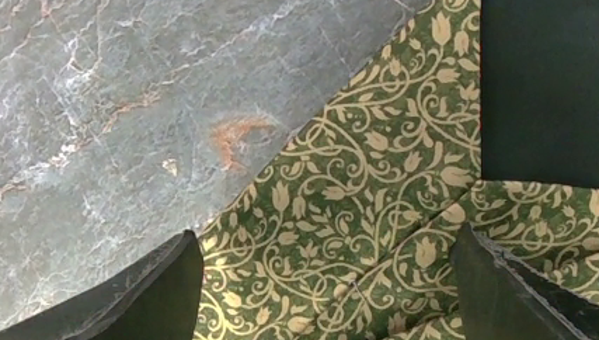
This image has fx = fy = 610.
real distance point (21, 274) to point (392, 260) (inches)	4.5
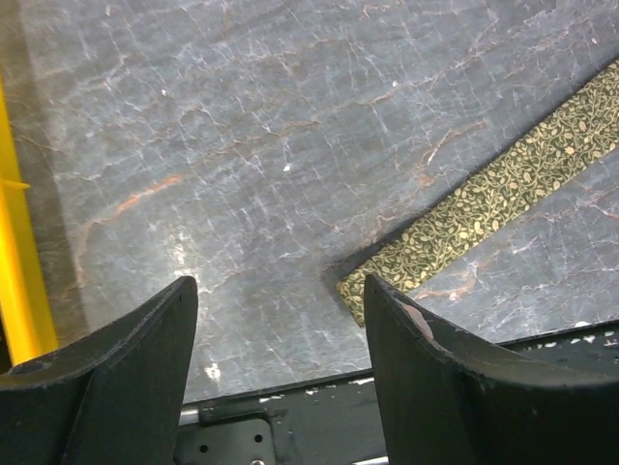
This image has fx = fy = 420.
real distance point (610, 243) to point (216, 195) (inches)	12.5
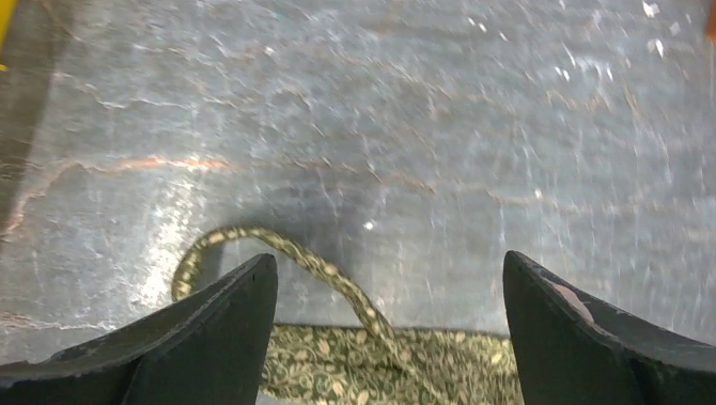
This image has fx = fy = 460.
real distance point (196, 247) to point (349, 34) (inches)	5.5
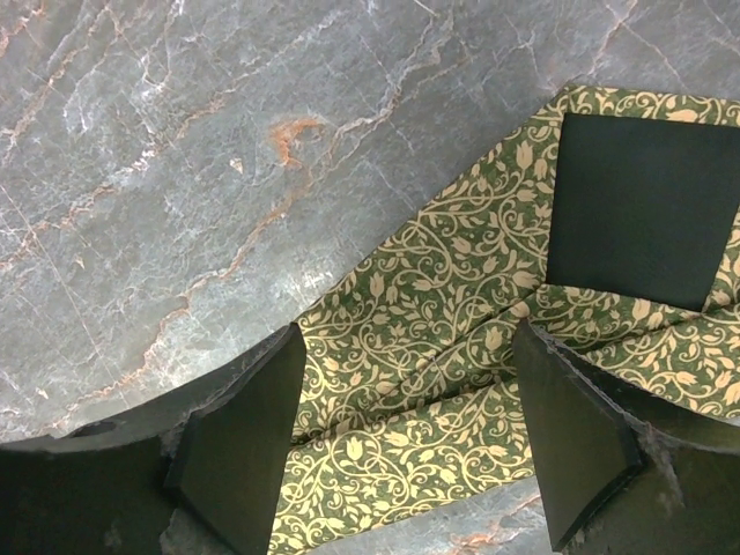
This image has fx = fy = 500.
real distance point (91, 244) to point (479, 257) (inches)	5.4
